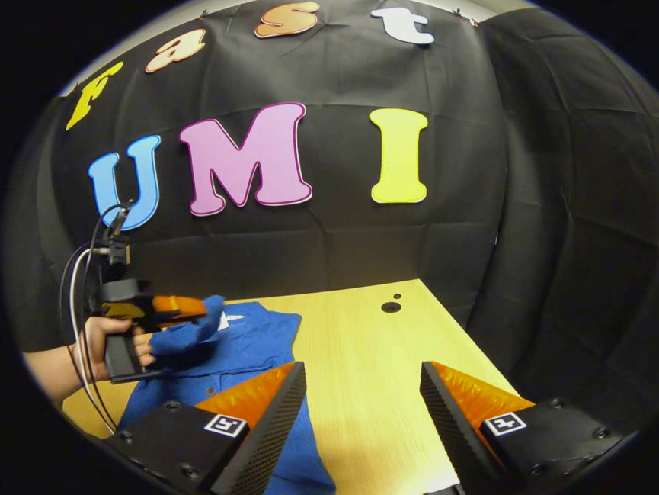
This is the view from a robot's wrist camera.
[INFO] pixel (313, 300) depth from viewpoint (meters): 0.712
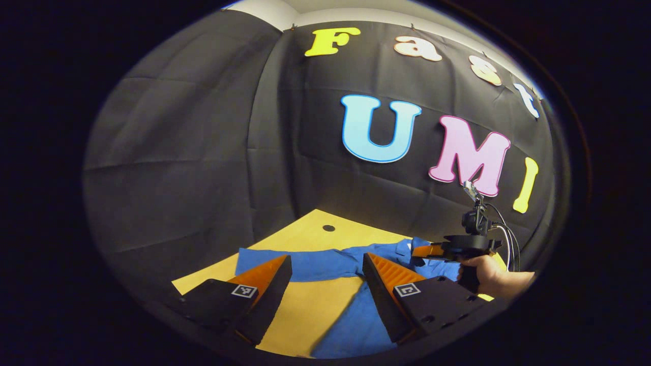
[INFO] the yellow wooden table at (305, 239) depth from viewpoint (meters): 0.580
